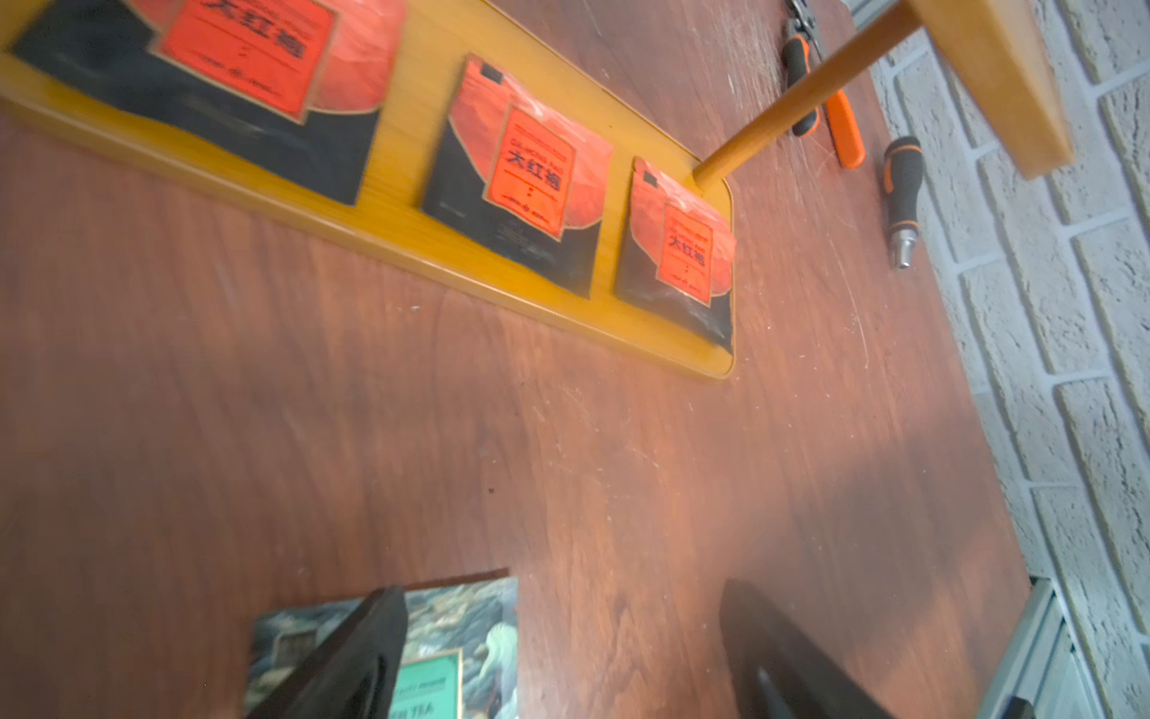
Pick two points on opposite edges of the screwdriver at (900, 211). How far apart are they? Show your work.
Real span ≈ 14.6 cm
Endpoints: (898, 268), (905, 136)
Span in pixels = √((905 − 898)² + (268 − 136)²) = 132 px
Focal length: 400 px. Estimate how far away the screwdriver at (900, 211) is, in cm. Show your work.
Distance from the camera = focal length × real span ÷ span in pixels = 400 × 14.6 ÷ 132 = 44.2 cm
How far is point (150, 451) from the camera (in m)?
0.110
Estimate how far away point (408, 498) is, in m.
0.140
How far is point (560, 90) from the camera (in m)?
0.207
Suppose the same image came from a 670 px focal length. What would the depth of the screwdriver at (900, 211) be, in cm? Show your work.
Distance from the camera = focal length × real span ÷ span in pixels = 670 × 14.6 ÷ 132 = 74.1 cm
